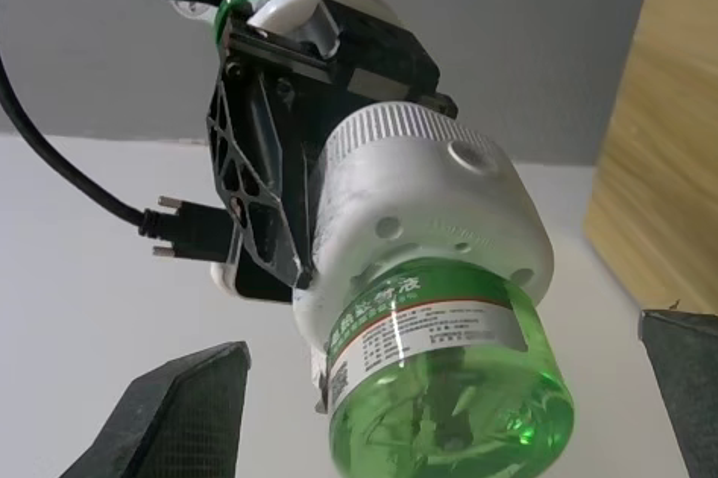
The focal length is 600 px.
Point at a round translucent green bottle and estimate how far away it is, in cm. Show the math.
Position in the image: (474, 380)
Edges: (328, 383), (562, 383)
Size in pixels = 562 − 328 = 234 px
Actual size ≈ 4.5 cm
Distance = focal length × actual size ÷ size in pixels = 600 × 4.5 ÷ 234 = 11.5 cm
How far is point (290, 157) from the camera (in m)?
0.140
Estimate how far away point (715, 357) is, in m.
0.081
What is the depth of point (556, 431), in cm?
12.2
